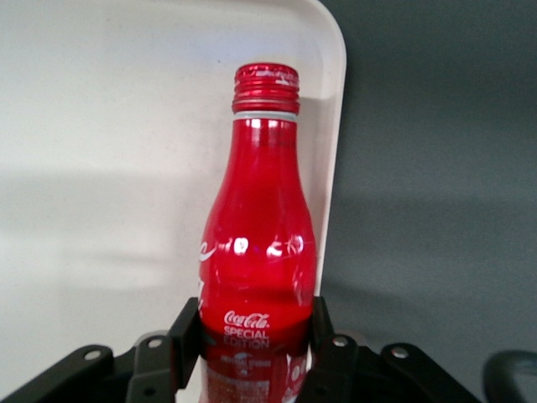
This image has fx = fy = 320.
1. Is the tray seen at x=116, y=117 closer to the image's right edge than to its left edge?
no
2. To drag the tray seen at x=116, y=117 toward the middle of the image, which side of it do you hold, left or right?
right
3. If a loop walks image rows from top to bottom, which of the red cap seen at x=265, y=86 or the bottle seen at x=258, y=255 does it hit first?
the red cap
